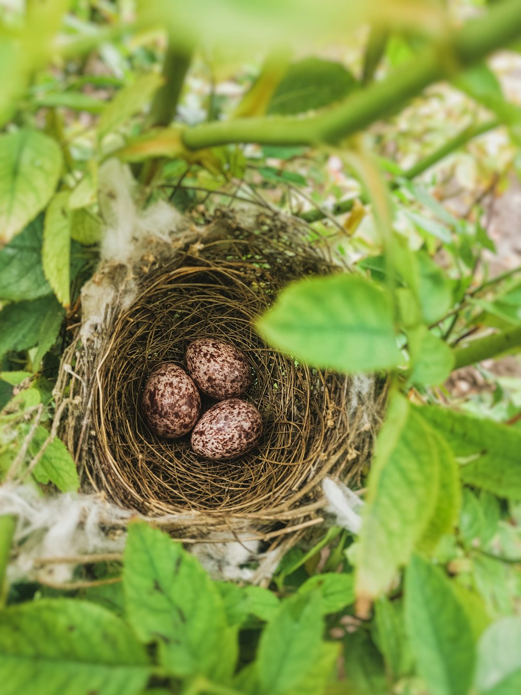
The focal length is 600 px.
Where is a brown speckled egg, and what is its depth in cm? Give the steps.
Position in the image: (170, 401)
Edges: (166, 362), (174, 438)
Size in the image = √((174 − 166)² + (438 − 362)²) = 76 px
True size ≈ 2.2 cm
Distance from the camera = focal length × true size ÷ size in the image = 600 × 2.2 ÷ 76 = 17.4 cm
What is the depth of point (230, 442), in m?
0.170
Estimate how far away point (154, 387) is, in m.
0.174
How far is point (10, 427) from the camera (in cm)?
10.3
